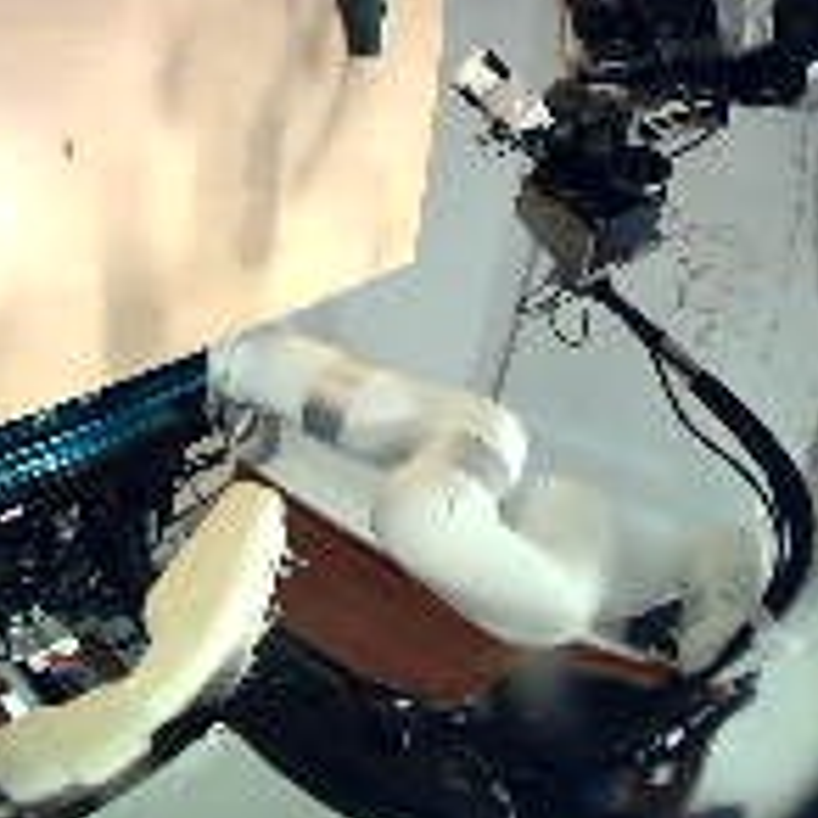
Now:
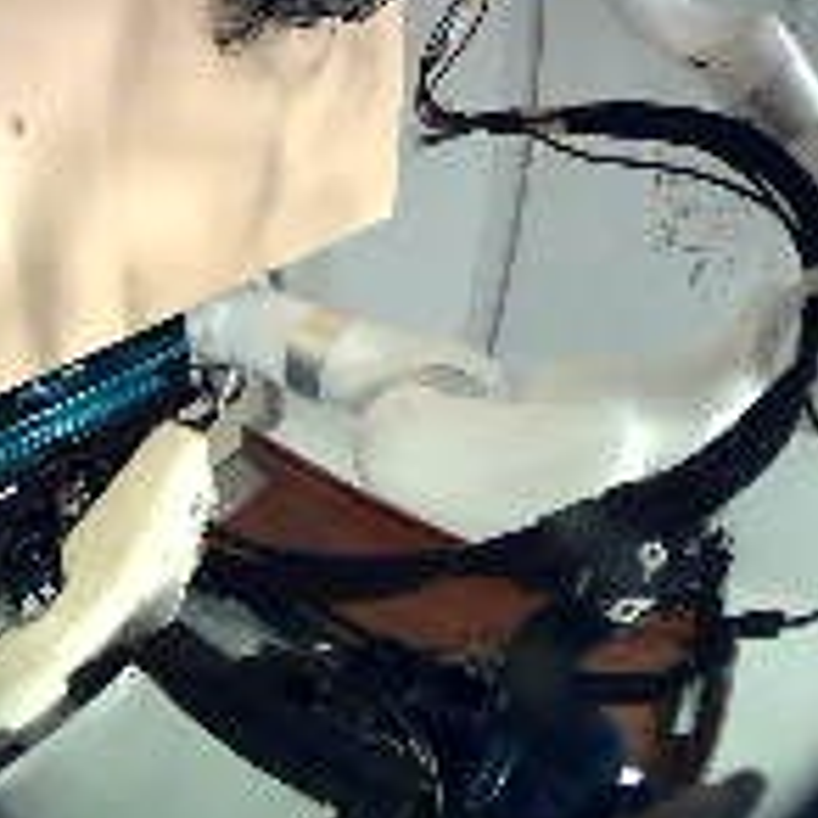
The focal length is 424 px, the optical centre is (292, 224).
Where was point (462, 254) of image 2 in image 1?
[474, 304]
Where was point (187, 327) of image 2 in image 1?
[209, 364]
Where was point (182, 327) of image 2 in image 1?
[204, 363]
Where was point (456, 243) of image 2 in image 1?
[469, 293]
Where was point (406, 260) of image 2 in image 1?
[417, 306]
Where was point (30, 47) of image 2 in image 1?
[85, 73]
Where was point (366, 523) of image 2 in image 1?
[357, 568]
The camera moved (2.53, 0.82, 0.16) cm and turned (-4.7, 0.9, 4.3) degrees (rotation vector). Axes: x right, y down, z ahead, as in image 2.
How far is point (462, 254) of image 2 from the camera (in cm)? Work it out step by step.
Same point in image 1: (474, 304)
Lens distortion: too large to triangulate
Depth by eye ≈ 115.0 cm
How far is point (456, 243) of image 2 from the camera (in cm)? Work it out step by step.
Same point in image 1: (469, 293)
Lens distortion: too large to triangulate
Depth by eye ≈ 115.6 cm
